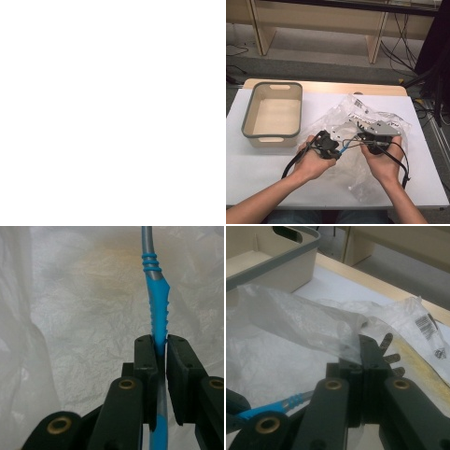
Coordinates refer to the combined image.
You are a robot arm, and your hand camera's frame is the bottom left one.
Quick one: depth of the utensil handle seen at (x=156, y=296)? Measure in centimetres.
Somewhere near 9.0 centimetres.
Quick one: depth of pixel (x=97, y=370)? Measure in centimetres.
Somewhere near 17.8 centimetres.
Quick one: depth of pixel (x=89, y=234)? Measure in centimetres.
Somewhere near 23.4 centimetres.
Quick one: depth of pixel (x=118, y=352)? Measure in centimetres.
Somewhere near 18.2 centimetres.
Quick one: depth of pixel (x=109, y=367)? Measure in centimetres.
Somewhere near 17.8 centimetres.
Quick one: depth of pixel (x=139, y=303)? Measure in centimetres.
Somewhere near 19.6 centimetres.
